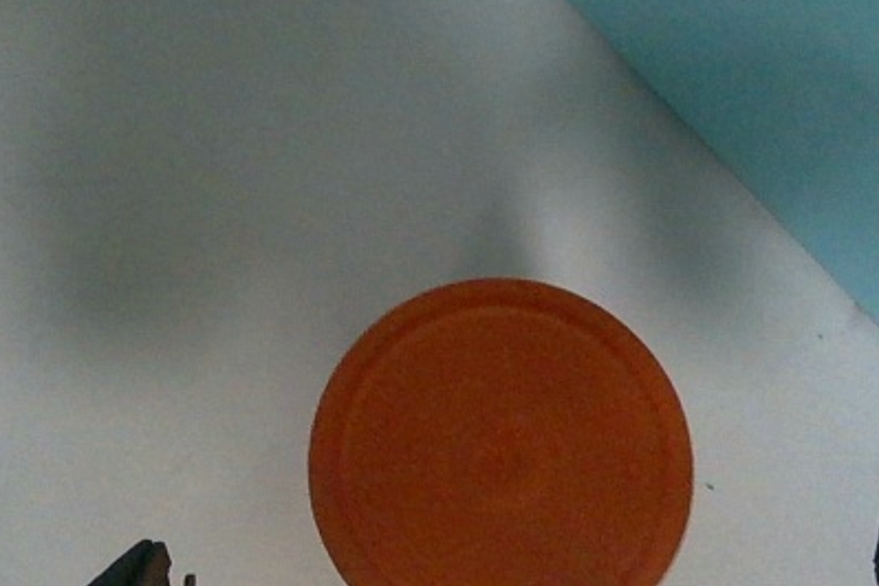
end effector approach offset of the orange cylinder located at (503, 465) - 0.3in
